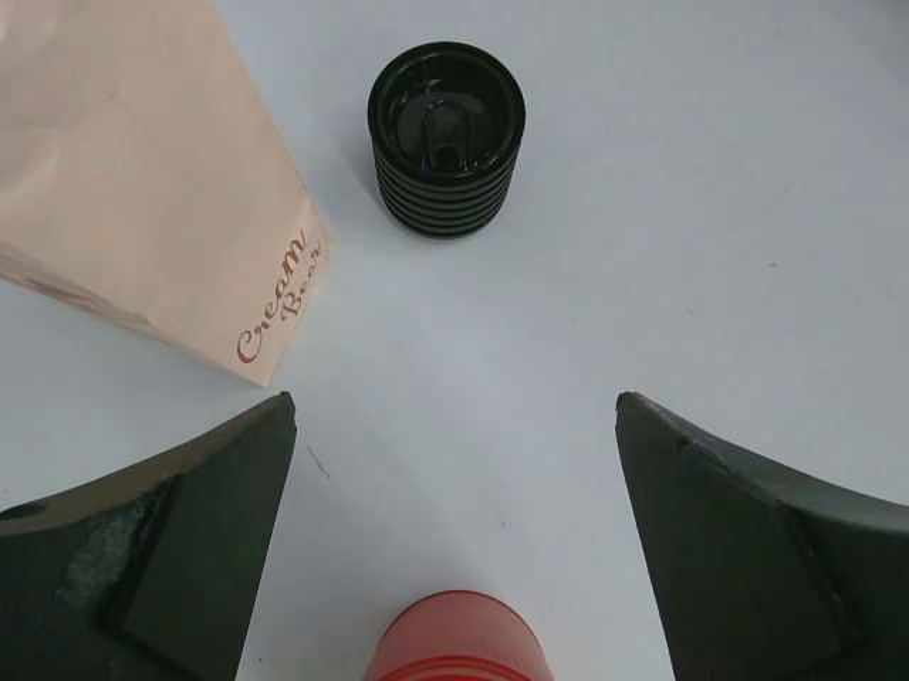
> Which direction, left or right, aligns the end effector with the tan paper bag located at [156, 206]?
I'd say left.
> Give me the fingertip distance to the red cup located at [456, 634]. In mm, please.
I estimate 138 mm.
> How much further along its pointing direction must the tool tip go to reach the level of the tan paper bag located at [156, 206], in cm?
Looks like 9.2 cm.
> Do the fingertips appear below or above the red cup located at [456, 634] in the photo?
In the photo, the fingertips are above the red cup located at [456, 634].
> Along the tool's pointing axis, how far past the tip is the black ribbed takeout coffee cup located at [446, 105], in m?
Around 0.242 m forward.
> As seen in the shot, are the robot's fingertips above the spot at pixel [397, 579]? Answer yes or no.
Yes.
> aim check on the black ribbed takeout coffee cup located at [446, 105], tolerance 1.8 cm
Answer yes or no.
no
